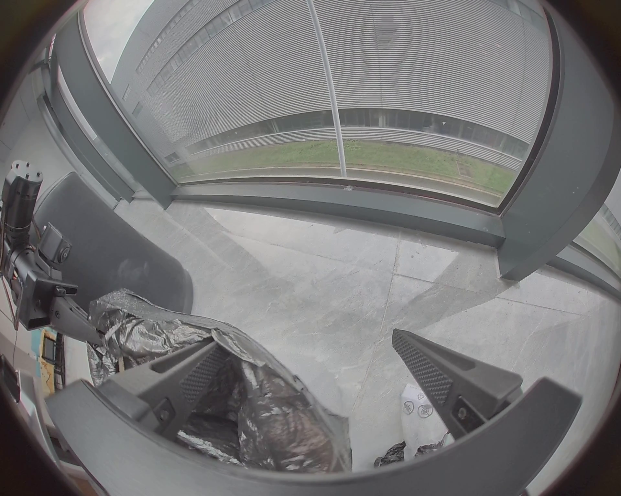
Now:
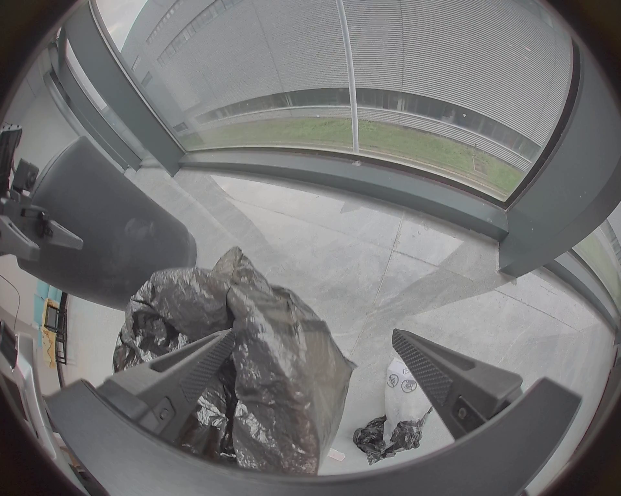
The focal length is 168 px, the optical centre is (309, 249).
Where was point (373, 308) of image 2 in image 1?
[380, 336]
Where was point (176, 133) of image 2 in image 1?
[166, 164]
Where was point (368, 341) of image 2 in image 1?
[379, 369]
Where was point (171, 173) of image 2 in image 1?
[163, 206]
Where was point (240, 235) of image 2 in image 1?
[237, 270]
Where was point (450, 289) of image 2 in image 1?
[456, 305]
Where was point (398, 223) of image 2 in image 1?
[396, 244]
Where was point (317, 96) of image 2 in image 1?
[303, 124]
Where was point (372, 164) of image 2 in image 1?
[363, 188]
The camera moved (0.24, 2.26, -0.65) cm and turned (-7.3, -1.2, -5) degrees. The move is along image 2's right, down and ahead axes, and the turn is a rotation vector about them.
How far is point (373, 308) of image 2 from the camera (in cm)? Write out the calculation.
Match in image 1: (380, 336)
Lens distortion: too large to triangulate
Depth ≈ 29.8 cm
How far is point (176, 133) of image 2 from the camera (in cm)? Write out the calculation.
Match in image 1: (166, 164)
Lens distortion: too large to triangulate
Depth ≈ 65.2 cm
